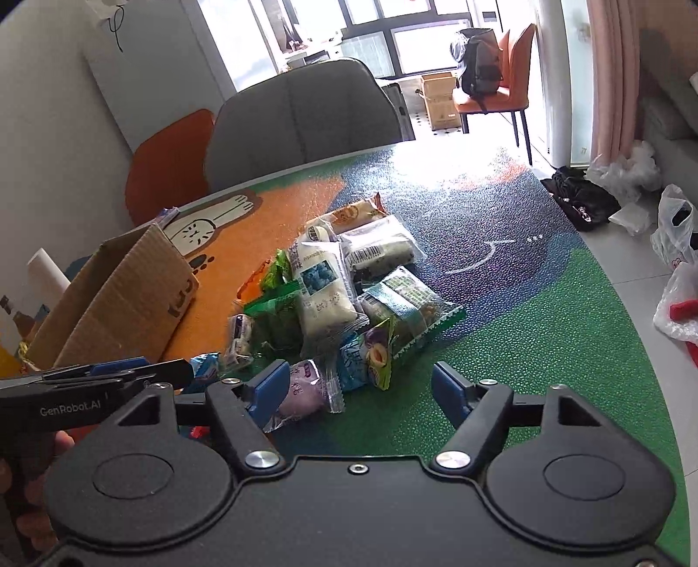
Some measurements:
[request] Find the dark backpack. Give the pixel, then the depth in mm.
[reply] <480, 65>, 1362 millimeters
[request] So how far away from us is the spot at pixel <212, 178> in this picture, in mm? A rough figure will do.
[reply] 693 millimeters
[request] Which one is more in the foreground, the spot at pixel <185, 138> or the spot at pixel <419, 122>?
[reply] The spot at pixel <185, 138>
[request] Where in the image do you see a desk, and how far from the camera (in mm)?
[reply] <501, 314>, 232 millimeters
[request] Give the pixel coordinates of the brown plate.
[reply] I can't answer that: there isn't a brown plate in the photo.
